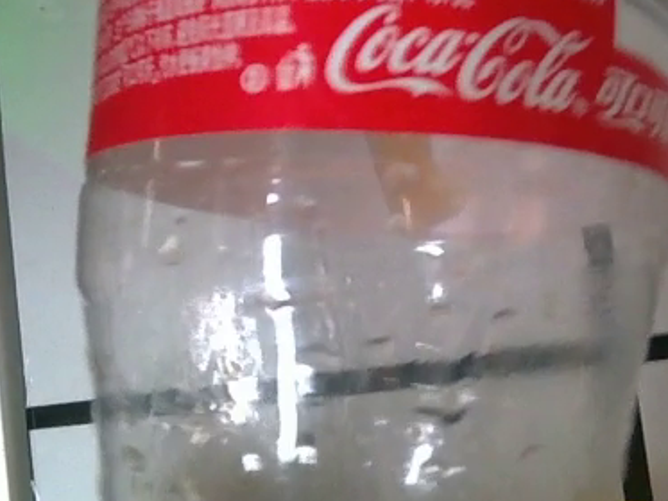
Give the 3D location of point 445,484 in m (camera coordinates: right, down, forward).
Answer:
(0.011, 0.023, 0.069)

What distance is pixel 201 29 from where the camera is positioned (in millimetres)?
62

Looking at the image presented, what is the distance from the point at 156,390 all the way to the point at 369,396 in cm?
2.2

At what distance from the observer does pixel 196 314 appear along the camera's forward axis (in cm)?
6.8

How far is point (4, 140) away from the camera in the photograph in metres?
0.127

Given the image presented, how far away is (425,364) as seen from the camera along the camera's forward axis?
67 millimetres

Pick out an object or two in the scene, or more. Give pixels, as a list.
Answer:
- clear Coca-Cola bottle (375, 296)

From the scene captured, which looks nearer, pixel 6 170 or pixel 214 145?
pixel 214 145

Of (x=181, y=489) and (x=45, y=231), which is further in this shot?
(x=45, y=231)

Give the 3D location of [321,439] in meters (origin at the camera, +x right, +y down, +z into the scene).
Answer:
(-0.001, 0.018, 0.068)

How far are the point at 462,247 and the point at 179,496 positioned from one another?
0.126 feet

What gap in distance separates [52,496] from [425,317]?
0.086 metres

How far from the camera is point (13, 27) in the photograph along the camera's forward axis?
0.423 ft

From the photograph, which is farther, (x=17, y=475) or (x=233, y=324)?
(x=17, y=475)

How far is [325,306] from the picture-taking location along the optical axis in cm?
6.6

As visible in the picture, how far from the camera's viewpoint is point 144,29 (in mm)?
65

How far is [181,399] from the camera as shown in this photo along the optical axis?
7.0 centimetres
